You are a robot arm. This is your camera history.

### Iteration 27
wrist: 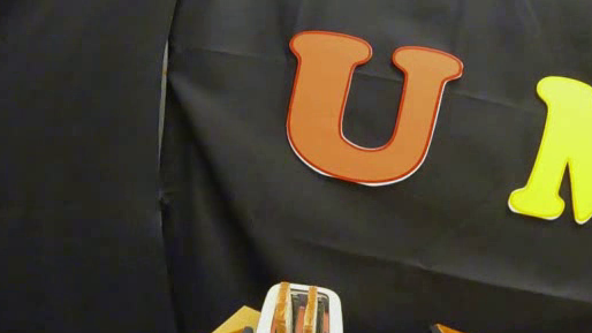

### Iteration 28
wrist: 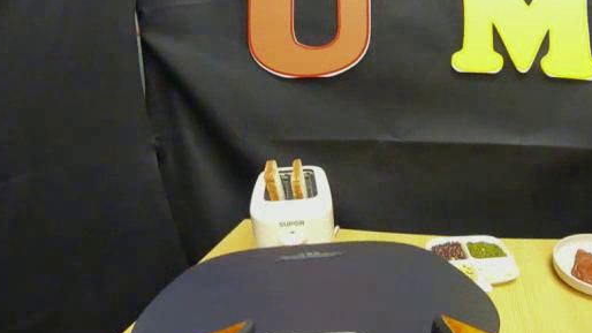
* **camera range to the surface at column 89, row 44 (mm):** 680
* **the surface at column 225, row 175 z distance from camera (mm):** 903
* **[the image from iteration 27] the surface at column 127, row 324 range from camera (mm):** 778
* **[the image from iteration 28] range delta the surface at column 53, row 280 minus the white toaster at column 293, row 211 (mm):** 162
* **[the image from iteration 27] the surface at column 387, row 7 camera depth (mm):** 577
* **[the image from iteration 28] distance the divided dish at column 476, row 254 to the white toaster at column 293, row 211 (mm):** 330
